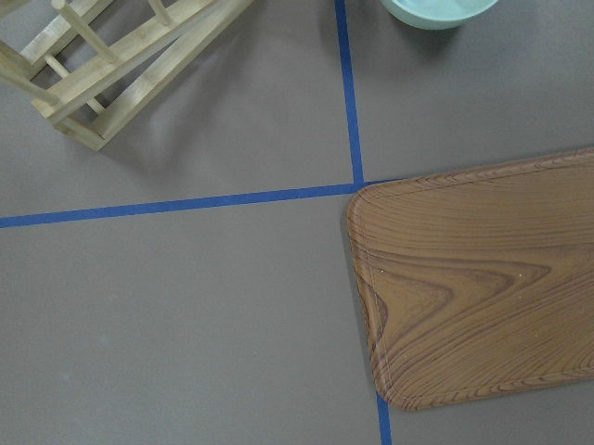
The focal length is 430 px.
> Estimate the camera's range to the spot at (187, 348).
0.417 m.
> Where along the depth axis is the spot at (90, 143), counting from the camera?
0.404 m.
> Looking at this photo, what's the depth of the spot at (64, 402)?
0.415 m.
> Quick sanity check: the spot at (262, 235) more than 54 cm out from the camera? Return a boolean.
False
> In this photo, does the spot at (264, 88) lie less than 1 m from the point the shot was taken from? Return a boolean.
True
